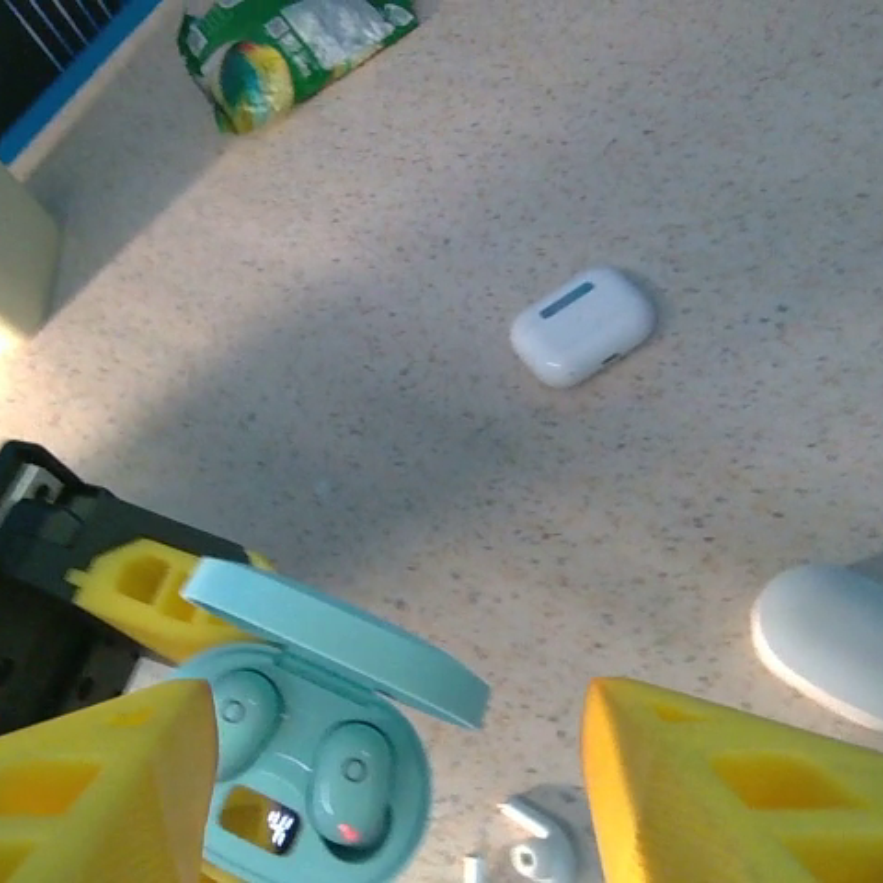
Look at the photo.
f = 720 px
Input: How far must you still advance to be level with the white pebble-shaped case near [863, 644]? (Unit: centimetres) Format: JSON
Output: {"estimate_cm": 10.2}
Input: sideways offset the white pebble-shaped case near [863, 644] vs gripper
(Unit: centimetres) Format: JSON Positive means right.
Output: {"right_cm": 14.5}
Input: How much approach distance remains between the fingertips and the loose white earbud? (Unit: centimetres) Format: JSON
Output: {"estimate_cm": 8.3}
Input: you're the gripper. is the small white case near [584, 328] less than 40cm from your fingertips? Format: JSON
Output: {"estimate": true}
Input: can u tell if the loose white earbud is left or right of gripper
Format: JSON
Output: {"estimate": "right"}
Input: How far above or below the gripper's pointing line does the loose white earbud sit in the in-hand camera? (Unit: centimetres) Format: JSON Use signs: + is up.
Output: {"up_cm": -14.8}
